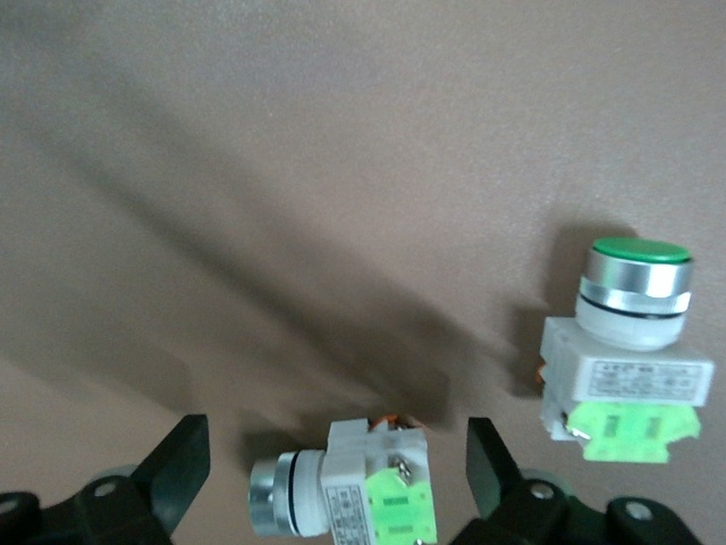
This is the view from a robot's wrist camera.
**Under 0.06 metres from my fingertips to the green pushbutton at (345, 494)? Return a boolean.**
true

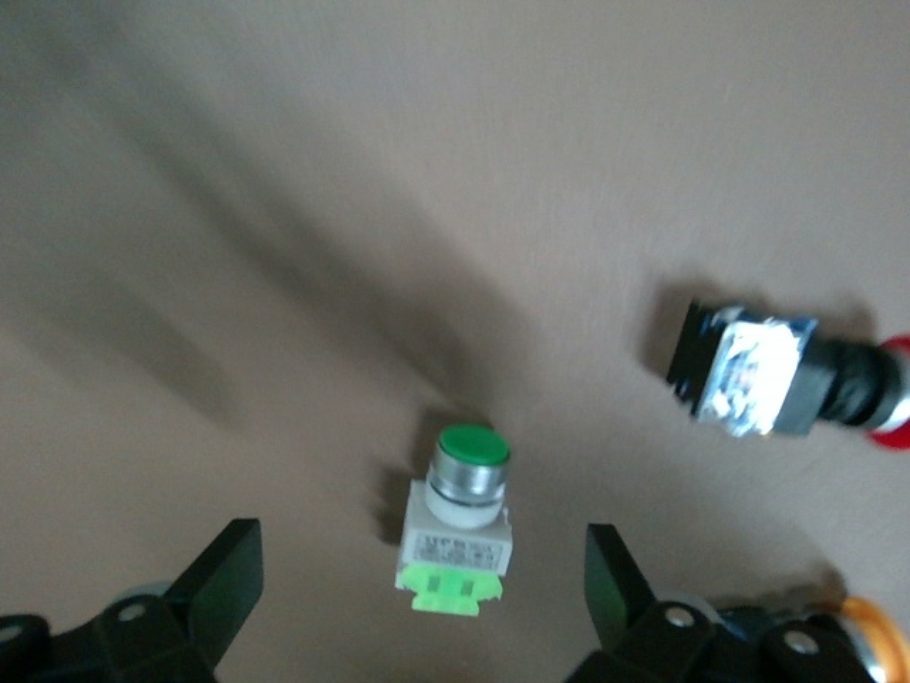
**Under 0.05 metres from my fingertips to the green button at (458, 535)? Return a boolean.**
true

